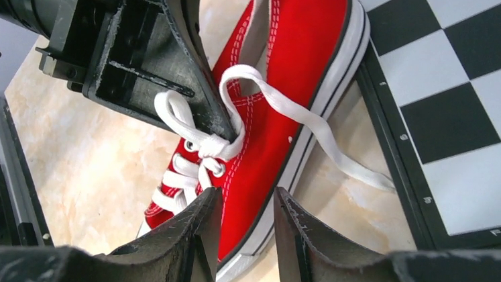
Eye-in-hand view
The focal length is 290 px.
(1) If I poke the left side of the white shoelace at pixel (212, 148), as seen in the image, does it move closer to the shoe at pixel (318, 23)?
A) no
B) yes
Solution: B
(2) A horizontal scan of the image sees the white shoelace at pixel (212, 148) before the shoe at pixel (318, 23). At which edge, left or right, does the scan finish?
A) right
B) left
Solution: A
